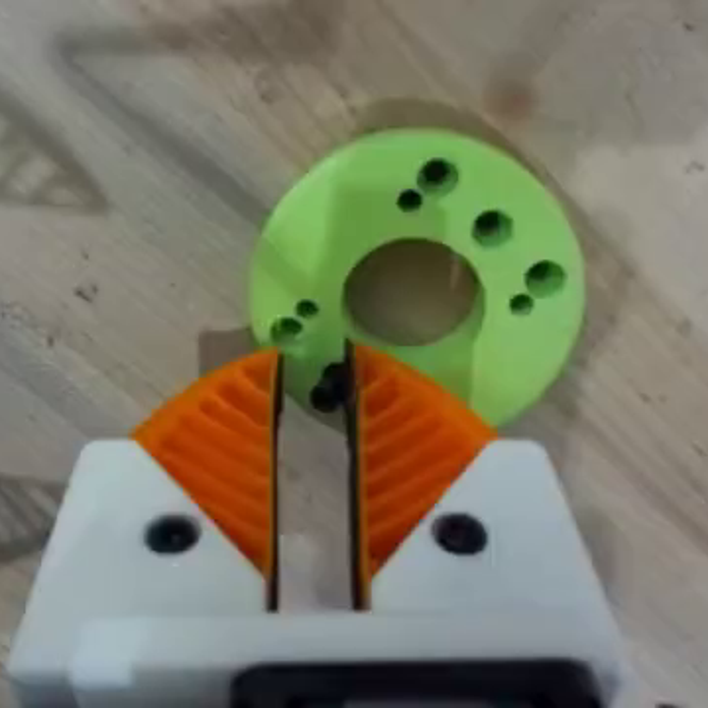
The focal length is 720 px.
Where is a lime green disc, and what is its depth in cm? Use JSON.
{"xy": [425, 185], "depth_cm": 19.8}
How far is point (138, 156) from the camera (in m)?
0.204
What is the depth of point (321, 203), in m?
0.195
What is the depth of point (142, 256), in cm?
21.5
